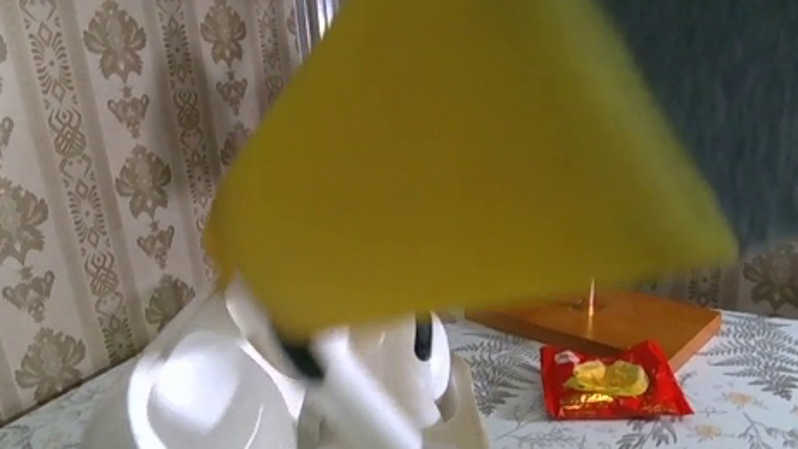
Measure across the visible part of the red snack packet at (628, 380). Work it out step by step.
Physical span ~ 10.2 cm
Edge pixels: (543, 384), (676, 379)
Span in pixels = sqrt((676 - 543)**2 + (384 - 379)**2) = 133 px
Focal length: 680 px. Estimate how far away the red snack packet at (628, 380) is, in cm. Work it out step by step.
Depth = focal length * physical span / span in pixels = 680 * 10.2 / 133 = 52.2 cm
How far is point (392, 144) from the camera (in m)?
0.048
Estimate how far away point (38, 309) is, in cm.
58.9
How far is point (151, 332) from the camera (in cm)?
69.9
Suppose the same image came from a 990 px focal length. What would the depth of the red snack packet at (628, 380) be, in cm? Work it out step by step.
Depth = focal length * physical span / span in pixels = 990 * 10.2 / 133 = 75.9 cm
